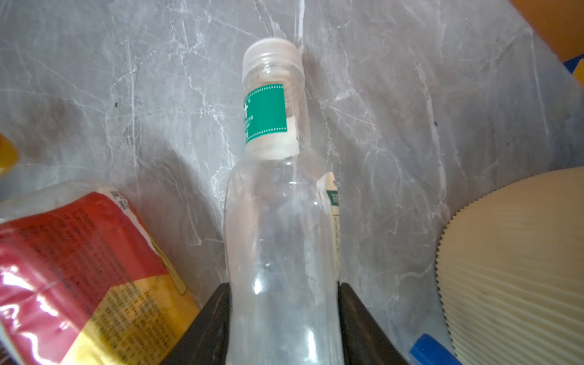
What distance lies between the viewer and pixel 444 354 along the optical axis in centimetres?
12.2

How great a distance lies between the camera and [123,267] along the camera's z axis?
9.3 centimetres

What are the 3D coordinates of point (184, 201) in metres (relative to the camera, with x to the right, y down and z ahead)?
(-0.072, 0.016, 0.145)

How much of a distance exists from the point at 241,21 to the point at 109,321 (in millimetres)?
194

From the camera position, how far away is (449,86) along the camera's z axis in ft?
0.60

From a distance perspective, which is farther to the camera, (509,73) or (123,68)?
(509,73)

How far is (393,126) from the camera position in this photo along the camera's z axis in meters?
0.17

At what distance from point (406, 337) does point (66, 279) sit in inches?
8.21

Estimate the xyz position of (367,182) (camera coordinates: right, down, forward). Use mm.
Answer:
(66, 4, 165)

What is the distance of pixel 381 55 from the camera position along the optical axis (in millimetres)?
178

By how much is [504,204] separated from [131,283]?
0.24m

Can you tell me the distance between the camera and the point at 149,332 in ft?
0.30

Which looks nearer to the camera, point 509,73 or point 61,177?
point 61,177

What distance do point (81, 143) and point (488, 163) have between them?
32.3cm

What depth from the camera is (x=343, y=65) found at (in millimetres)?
172

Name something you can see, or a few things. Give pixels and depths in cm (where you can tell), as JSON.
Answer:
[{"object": "clear bottle", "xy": [277, 221]}, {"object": "red-and-yellow packet", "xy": [79, 268], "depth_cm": 8.3}]

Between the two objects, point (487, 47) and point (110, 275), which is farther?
point (487, 47)

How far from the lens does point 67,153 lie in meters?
0.14
